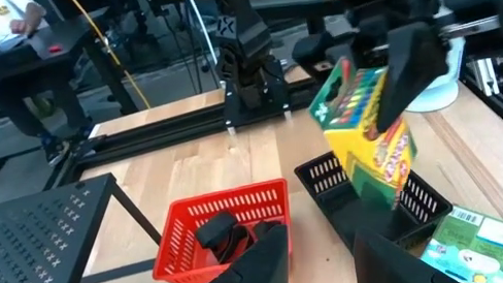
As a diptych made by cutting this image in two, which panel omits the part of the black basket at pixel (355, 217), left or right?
left

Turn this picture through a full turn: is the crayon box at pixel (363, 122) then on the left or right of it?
right

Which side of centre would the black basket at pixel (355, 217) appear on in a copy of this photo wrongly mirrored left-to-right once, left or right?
left

